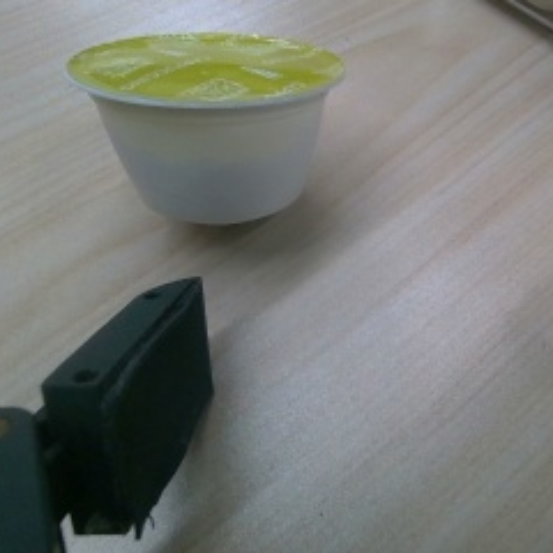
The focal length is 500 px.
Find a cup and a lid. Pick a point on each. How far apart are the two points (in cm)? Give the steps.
Cup: at (208, 97), depth: about 8.4 cm
Lid: at (194, 70), depth: about 9.2 cm
Gap in the image plane: about 0.9 cm
Depth gap = 9.2 - 8.4 = 0.8 cm
Straight-line distance = sqrt(gap in the image plane^2 + depth gap^2) = sqrt(0.9^2 + 0.8^2) = 1.2 cm
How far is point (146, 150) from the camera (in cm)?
9.3
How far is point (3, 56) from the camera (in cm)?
15.4
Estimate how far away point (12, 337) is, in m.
0.109
